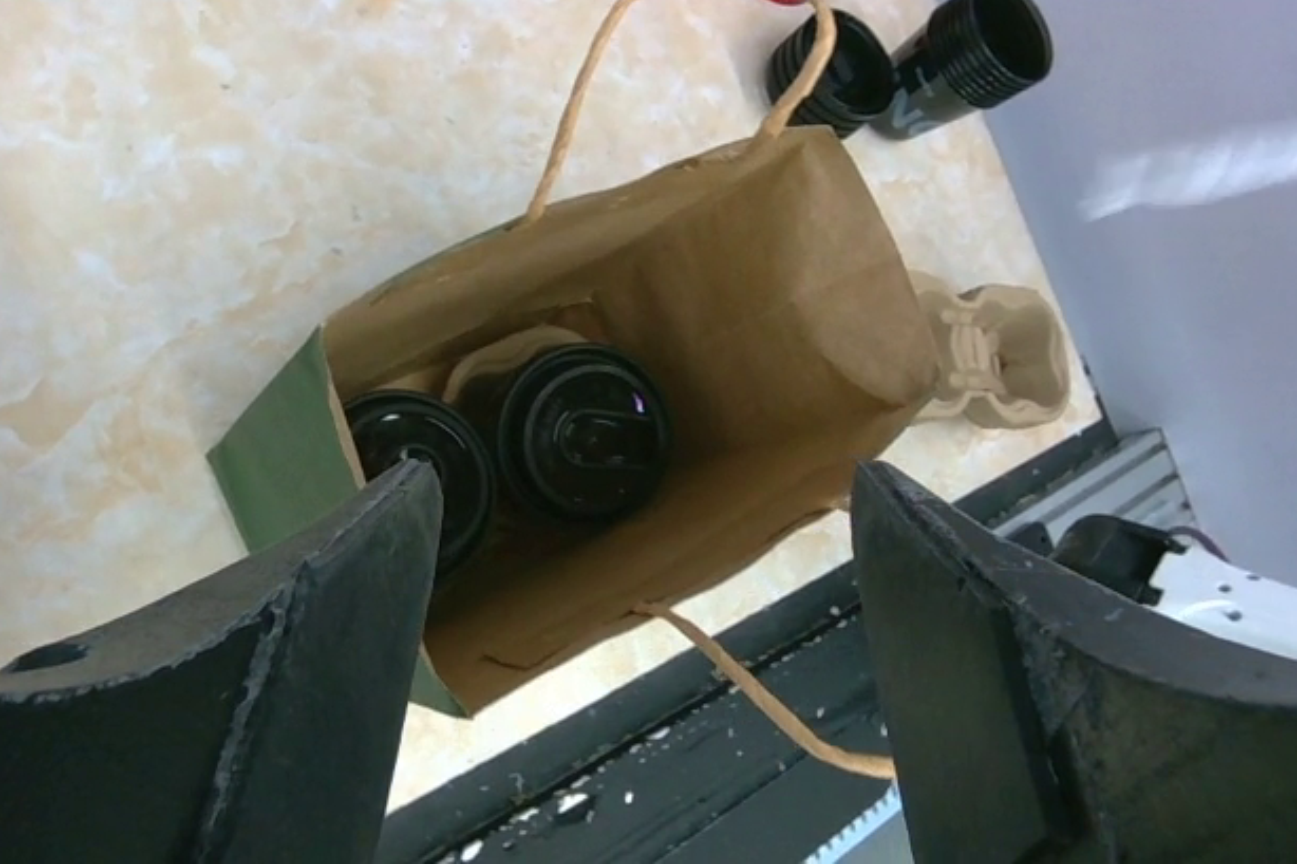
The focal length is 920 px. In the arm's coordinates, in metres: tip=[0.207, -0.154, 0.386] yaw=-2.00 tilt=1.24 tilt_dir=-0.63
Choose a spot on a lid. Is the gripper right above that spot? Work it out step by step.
Lid: at (406, 425)
Going straight down, the gripper lands at: (282, 596)
Gap right in the picture: about 0.026 m
Gap up in the picture: about 0.067 m
Picture right, in the arm's axes = (cos(yaw), sin(yaw)) = (cos(-2.00), sin(-2.00)) = (-0.416, -0.909)
Picture up, in the arm's axes = (-sin(yaw), cos(yaw)) = (0.909, -0.416)
Move = gap right * picture right + gap up * picture up = 0.026 * (-0.416, -0.909) + 0.067 * (0.909, -0.416) = (0.050, -0.052) m
Goal = tip + move = (0.207, -0.154) + (0.050, -0.052) = (0.257, -0.206) m
Length of the move = sqrt(0.050^2 + (-0.052)^2) = 0.072 m
Lined up (within 0.02 m)? 0.072 >= 0.02, so no
